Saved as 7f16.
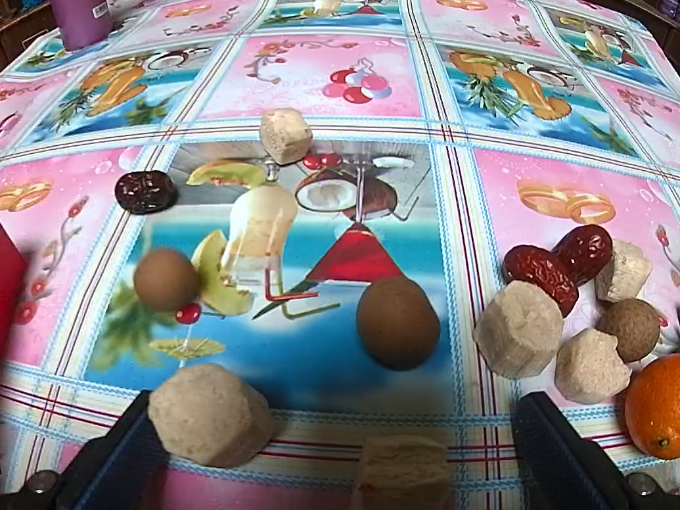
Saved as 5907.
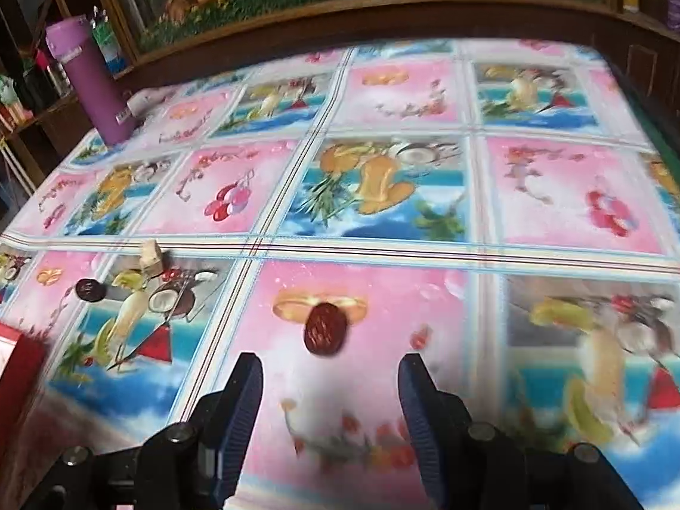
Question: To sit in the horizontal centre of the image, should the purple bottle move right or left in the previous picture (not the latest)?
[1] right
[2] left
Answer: 1

